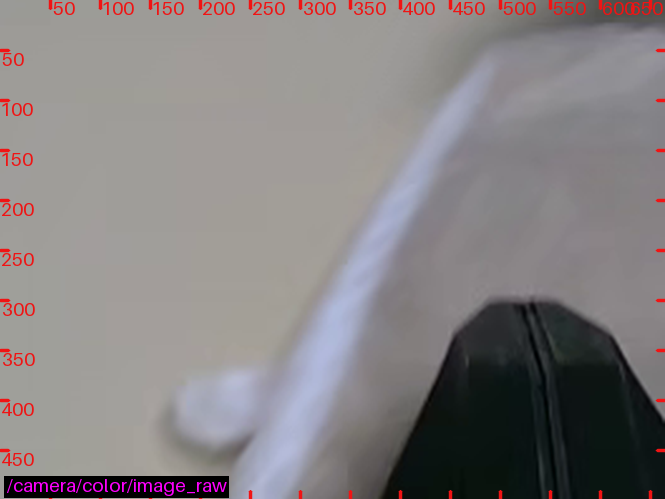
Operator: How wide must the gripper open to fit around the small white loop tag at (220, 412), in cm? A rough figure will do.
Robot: 2
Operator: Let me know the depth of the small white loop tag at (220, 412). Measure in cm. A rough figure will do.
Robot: 19
